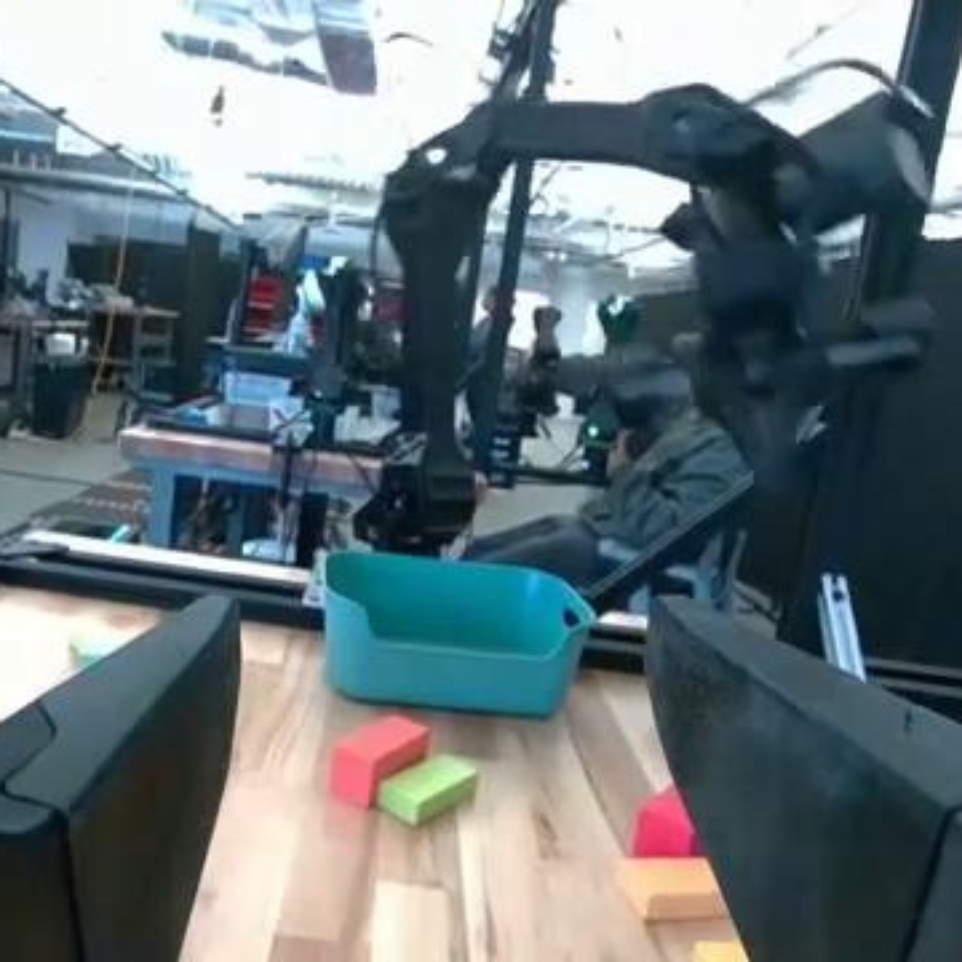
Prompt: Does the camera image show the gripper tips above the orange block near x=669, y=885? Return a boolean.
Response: true

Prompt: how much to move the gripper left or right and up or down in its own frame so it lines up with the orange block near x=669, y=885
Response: right 13.7 centimeters / down 28.0 centimeters

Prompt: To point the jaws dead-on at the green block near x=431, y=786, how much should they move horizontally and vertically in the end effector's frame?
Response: right 2.2 centimeters / down 27.7 centimeters

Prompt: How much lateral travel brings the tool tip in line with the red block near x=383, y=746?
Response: left 0.6 centimeters

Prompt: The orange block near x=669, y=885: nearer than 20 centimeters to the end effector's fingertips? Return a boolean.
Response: false

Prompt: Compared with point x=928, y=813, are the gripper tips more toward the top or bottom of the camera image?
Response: top

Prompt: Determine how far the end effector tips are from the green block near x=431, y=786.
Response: 42.0 centimeters

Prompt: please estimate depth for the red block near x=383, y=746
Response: 51.1 centimeters

